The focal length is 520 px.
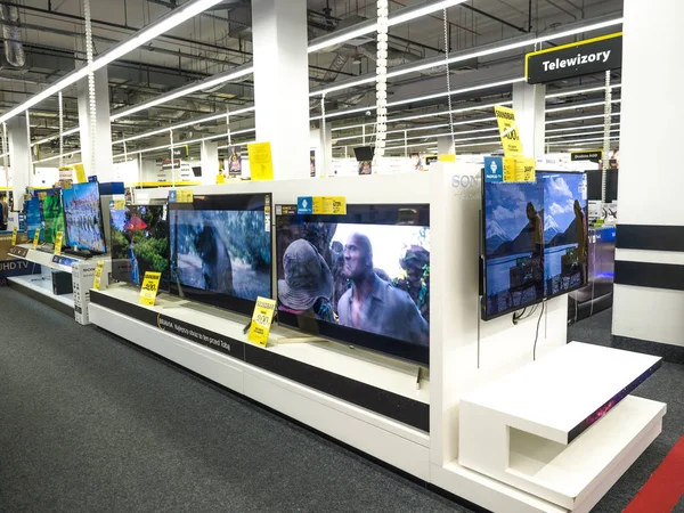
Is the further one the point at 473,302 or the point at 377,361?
the point at 377,361

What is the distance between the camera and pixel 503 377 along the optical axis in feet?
7.93

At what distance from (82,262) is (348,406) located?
13.3 feet

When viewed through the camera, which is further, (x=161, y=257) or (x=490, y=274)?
(x=161, y=257)

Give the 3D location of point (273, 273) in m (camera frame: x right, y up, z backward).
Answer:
(-0.45, -0.11, -3.35)

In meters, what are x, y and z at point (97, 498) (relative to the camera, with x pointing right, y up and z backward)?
(-1.09, -1.08, -2.31)

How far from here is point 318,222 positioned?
293 cm

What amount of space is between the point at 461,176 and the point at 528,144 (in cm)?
1019

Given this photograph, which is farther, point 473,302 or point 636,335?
point 636,335

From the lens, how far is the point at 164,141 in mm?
21766

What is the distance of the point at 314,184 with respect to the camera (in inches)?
121

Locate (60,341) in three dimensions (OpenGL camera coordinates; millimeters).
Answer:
(-2700, -816, -4977)

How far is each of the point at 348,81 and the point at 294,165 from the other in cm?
370

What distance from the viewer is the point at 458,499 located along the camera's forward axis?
2.22m

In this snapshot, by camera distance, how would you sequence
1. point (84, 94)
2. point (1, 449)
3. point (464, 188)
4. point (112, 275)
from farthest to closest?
point (84, 94) > point (112, 275) > point (1, 449) > point (464, 188)

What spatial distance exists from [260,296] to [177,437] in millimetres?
955

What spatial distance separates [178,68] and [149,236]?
8.78 metres

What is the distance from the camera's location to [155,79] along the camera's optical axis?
39.4ft

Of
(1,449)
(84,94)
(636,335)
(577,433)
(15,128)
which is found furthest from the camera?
(15,128)

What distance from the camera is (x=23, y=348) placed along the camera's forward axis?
4.79 meters

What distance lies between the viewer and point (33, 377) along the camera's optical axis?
3.95 meters

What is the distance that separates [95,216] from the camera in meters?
5.72

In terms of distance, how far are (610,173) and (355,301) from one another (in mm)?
7195
